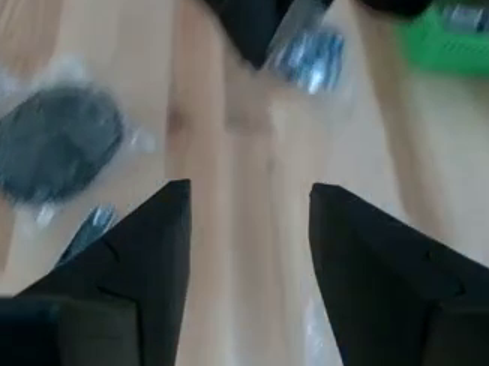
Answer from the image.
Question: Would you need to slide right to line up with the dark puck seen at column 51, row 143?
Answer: No.

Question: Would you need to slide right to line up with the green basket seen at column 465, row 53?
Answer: Yes.

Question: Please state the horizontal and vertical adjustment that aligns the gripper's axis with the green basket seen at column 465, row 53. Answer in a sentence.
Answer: Move the gripper 8.4 inches right and 1.6 inches down.

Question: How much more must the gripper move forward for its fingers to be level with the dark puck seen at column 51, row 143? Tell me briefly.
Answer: Close to 7.5 inches.

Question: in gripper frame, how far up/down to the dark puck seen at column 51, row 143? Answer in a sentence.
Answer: In gripper coordinates, the vertical correction needed to align with the dark puck seen at column 51, row 143 is 2.8 inches down.

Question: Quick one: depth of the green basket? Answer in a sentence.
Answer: It's roughly 16.5 inches from the lens.

